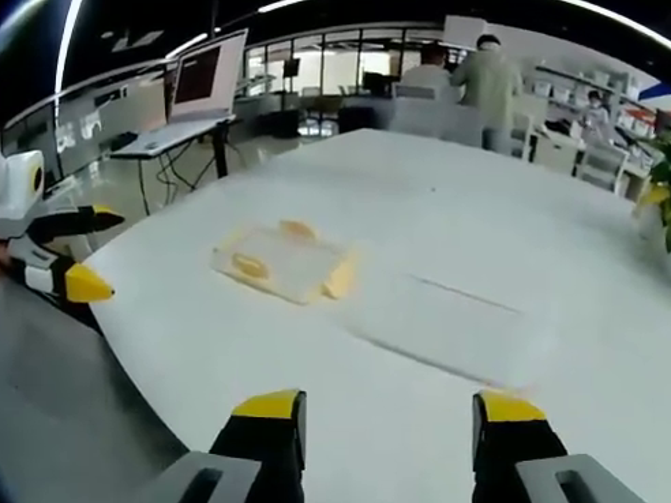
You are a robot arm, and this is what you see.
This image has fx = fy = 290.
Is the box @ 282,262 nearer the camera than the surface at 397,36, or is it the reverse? the box @ 282,262
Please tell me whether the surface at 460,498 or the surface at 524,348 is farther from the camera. the surface at 524,348
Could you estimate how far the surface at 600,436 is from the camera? 12.9 cm
